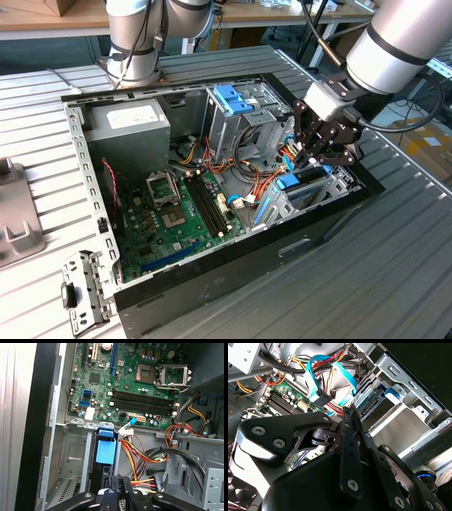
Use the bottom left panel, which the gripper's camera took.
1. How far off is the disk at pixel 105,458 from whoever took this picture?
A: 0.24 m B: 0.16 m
B
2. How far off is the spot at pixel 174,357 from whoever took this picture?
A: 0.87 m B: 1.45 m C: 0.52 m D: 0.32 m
D
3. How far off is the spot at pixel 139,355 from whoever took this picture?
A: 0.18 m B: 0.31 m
B
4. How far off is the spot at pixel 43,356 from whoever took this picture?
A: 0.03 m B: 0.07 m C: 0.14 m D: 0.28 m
C
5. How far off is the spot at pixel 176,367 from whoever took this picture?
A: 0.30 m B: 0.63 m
A
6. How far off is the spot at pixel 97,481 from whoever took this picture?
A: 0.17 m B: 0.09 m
A
